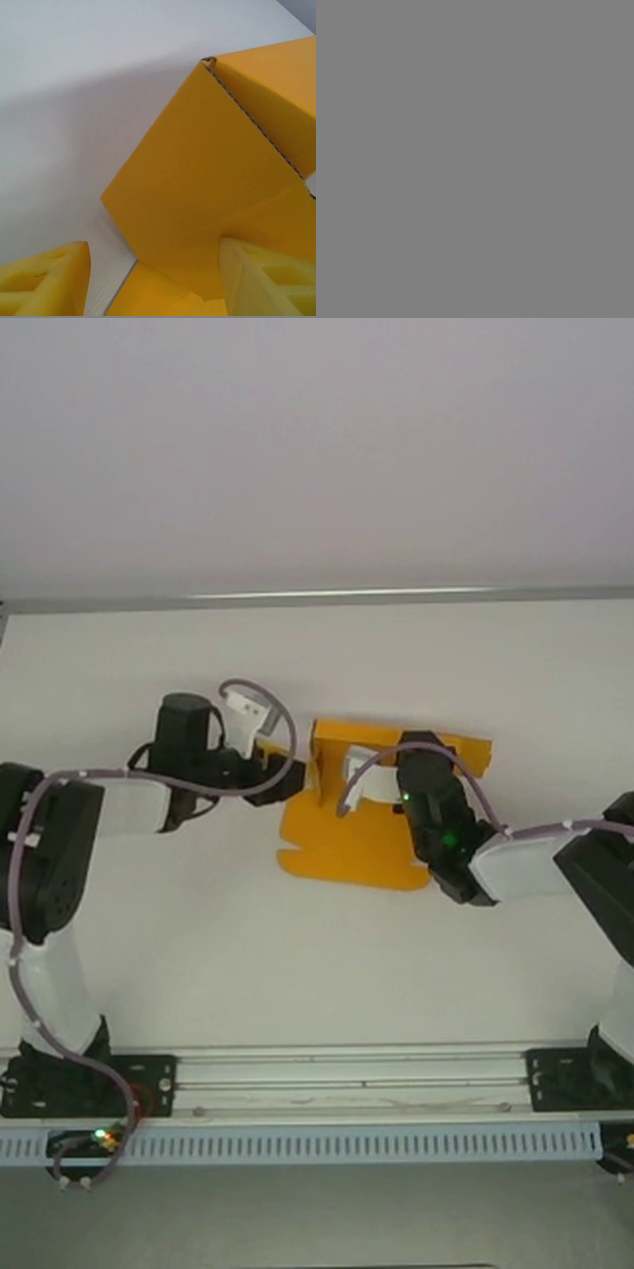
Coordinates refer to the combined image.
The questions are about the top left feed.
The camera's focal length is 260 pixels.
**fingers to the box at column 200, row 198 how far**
0.027 m.

